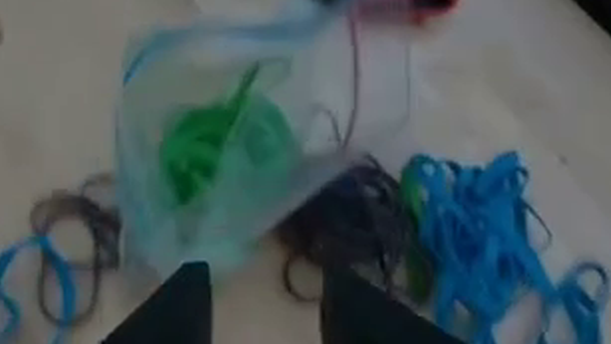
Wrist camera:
Prompt: Is the spot at (558, 2) in excess of 20 cm from the lens? Return a boolean.
Response: True

Prompt: Give an estimate of the distance between the spot at (265, 271) and the spot at (558, 2).
Response: 40.3 cm.

Prompt: Which of the spot at (92, 18) and the spot at (371, 10) is the camera farther from?
Response: The spot at (371, 10).

Prompt: Camera-to-spot at (604, 162) range?
Response: 47.4 cm.

